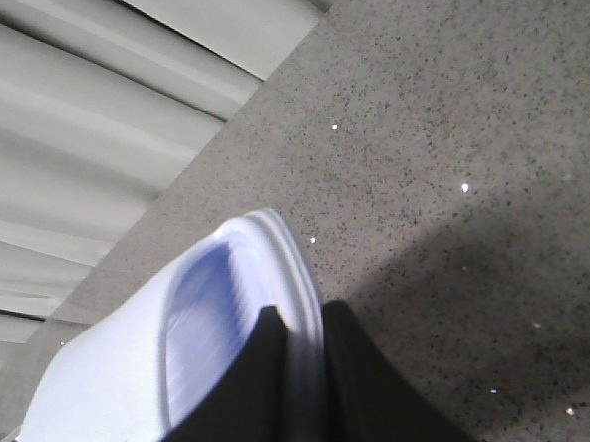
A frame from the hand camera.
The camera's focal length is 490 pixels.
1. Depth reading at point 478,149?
27.9cm.
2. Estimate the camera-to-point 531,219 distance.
24.2cm.
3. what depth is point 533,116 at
25.8cm.
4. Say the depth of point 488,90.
28.7cm.
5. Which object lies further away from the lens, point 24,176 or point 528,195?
Point 24,176.
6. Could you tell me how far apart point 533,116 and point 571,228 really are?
6.7cm.
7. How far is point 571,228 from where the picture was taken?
22.5cm.
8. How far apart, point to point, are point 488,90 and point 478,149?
3.9cm.
